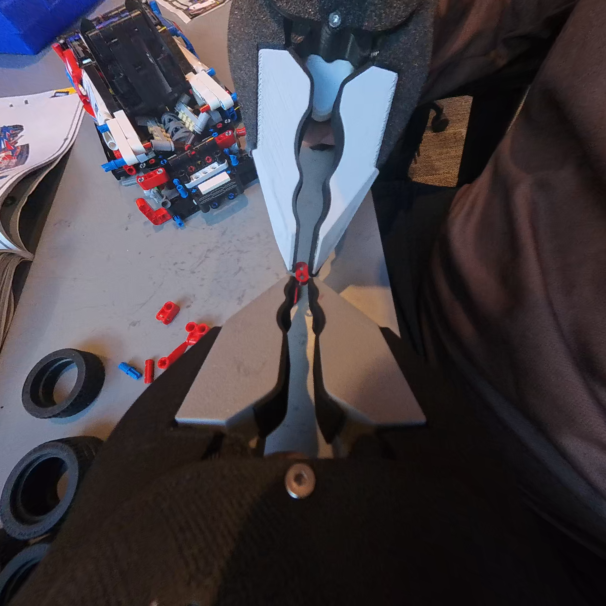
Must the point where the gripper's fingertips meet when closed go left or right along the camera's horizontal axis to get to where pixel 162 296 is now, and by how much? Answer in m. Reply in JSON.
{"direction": "left", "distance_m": 0.106}

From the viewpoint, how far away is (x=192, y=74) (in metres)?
0.211

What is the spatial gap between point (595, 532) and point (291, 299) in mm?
215

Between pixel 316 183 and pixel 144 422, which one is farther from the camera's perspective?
pixel 316 183

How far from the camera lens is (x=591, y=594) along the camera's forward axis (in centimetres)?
18.3

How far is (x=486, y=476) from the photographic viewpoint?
5.4cm

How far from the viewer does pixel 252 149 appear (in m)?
0.126

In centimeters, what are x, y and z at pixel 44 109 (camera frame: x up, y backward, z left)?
(23.5, -30.9, 31.5)

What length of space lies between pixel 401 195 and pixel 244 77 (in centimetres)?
23.9

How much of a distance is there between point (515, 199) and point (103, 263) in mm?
304

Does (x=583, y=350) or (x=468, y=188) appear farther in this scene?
(x=468, y=188)

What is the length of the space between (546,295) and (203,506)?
7.10 inches

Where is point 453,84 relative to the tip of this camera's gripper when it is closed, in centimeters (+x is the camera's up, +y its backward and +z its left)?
(18.3, -7.9, -13.7)

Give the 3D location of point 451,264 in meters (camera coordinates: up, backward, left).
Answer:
(0.030, -0.199, -0.116)

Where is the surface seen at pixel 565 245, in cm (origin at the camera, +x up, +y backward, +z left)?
(3.0, -13.4, -13.8)

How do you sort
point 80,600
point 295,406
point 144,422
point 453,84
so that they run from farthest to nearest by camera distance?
1. point 453,84
2. point 295,406
3. point 144,422
4. point 80,600

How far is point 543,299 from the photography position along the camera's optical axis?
13.8 cm

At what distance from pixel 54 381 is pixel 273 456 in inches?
6.28

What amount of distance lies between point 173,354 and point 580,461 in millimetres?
230

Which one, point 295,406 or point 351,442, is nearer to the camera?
point 351,442

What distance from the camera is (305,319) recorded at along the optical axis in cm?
17.3

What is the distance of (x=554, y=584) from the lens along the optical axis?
4.1cm

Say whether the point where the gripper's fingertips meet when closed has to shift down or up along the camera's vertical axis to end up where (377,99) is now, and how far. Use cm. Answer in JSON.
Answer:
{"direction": "up", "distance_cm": 8.1}

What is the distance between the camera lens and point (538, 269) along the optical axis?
143 millimetres

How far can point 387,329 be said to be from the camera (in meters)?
0.094

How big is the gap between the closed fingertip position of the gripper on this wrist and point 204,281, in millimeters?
85

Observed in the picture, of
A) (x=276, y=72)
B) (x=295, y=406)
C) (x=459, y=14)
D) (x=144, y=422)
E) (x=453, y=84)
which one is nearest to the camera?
(x=144, y=422)
